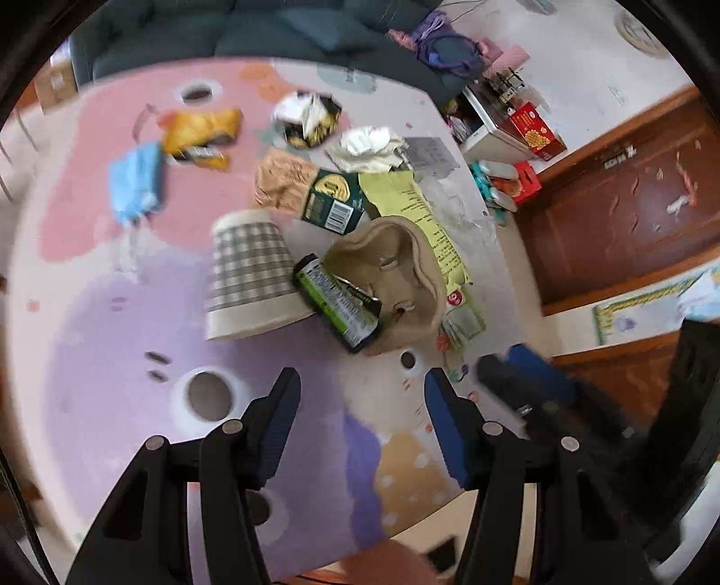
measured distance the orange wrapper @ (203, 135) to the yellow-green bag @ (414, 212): 23.7 centimeters
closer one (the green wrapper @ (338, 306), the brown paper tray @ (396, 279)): the green wrapper
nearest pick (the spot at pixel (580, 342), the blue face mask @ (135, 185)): the blue face mask @ (135, 185)
